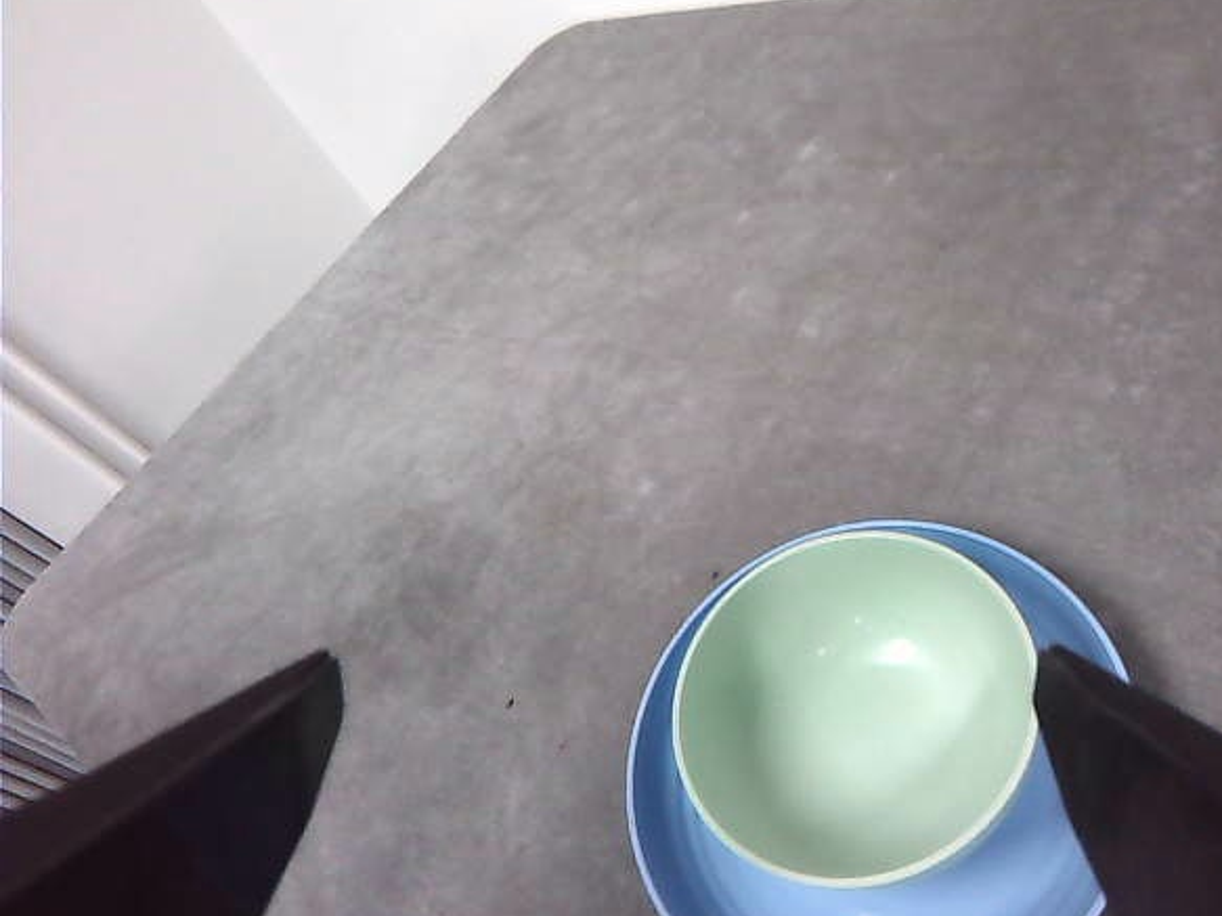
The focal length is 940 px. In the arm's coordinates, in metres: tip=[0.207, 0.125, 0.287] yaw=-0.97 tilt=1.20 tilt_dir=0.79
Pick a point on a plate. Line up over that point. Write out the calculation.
Plate: at (1046, 908)
Spot straight below the gripper: below the picture
Error right in the picture ≈ 0.012 m
Error up in the picture ≈ 0.054 m
Picture right, in the arm's axes = (cos(yaw), sin(yaw)) = (cos(-0.97), sin(-0.97)) = (0.565, -0.825)
Picture up, in the arm's axes = (-sin(yaw), cos(yaw)) = (0.825, 0.565)
Move = error right × picture right + error up × picture up = 0.012 × (0.565, -0.825) + 0.054 × (0.825, 0.565) = (0.051, 0.021) m
Goal = tip + move = (0.207, 0.125) + (0.051, 0.021) = (0.258, 0.146) m
Length of the move = √(0.051² + 0.021²) = 0.055 m
Lined up before the move (within 0.02 m)? 0.055 ≥ 0.02, so no
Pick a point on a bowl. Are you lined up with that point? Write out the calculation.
Bowl: at (856, 703)
Spot straight below the gripper: below the picture
Error right in the picture ≈ -0.042 m
Error up in the picture ≈ 0.140 m
Picture right, in the arm's axes = (cos(yaw), sin(yaw)) = (cos(-0.97), sin(-0.97)) = (0.565, -0.825)
Picture up, in the arm's axes = (-sin(yaw), cos(yaw)) = (0.825, 0.565)
Move = error right × picture right + error up × picture up = -0.042 × (0.565, -0.825) + 0.140 × (0.825, 0.565) = (0.092, 0.114) m
Goal = tip + move = (0.207, 0.125) + (0.092, 0.114) = (0.299, 0.239) m
Length of the move = √(0.092² + 0.114²) = 0.146 m
Lined up (within 0.02 m)? 0.146 ≥ 0.02, so no
